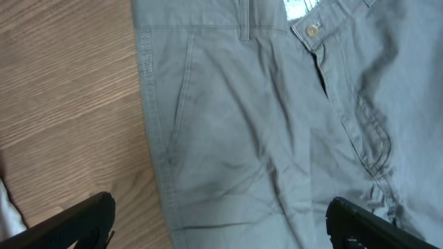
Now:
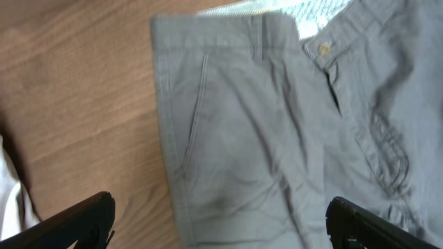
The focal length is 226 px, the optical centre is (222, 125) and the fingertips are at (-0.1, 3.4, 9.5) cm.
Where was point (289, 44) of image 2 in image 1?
[277, 24]
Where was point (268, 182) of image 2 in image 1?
[255, 165]
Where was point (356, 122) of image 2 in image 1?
[342, 105]
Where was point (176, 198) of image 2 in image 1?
[162, 183]
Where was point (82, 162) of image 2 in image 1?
[60, 147]
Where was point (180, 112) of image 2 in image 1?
[165, 94]
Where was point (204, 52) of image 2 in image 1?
[189, 31]
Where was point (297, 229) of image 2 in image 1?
[284, 211]
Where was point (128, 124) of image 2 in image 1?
[110, 107]
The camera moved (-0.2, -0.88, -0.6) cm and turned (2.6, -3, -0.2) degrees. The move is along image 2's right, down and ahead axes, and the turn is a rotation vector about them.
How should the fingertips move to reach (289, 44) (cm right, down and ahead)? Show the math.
Match in image 1: (277, 24)
Lens distortion: small
Without the rotation = (277, 24) rotated by (-2.6, 3, 0.2) degrees = (289, 35)
Shift in y = 35 - 44 = -9 px, too small to triangulate
Depth ≈ 28.9 cm
Right of the camera = (x - centre x) * depth / focal length = (289 - 222) * 28.9 / 226 = 8.6 cm
Down from the camera = (y - centre y) * depth / focal length = (44 - 125) * 28.9 / 226 = -10.4 cm
From the fingertips = (right, down, depth) - fingertips = (8.6, -10.4, 28.9) - (-0.1, 3.4, 9.5) = (8.7, -13.8, 19.4) cm
If I closed now, would that point be between the fingertips? no
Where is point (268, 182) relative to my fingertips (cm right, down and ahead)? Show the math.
Match in image 1: (255, 165)
Lens distortion: small
Without the rotation = (255, 165) rotated by (-2.6, 3, 0.2) degrees = (267, 176)
Shift in y = 176 - 182 = -6 px, too small to triangulate
Depth ≈ 28.7 cm
Right of the camera = (x - centre x) * depth / focal length = (268 - 222) * 28.7 / 226 = 5.8 cm
Down from the camera = (y - centre y) * depth / focal length = (182 - 125) * 28.7 / 226 = 7.2 cm
From the fingertips = (right, down, depth) - fingertips = (5.8, 7.2, 28.7) - (-0.1, 3.4, 9.5) = (5.9, 3.8, 19.2) cm
If I closed now, would that point be between the fingertips? no
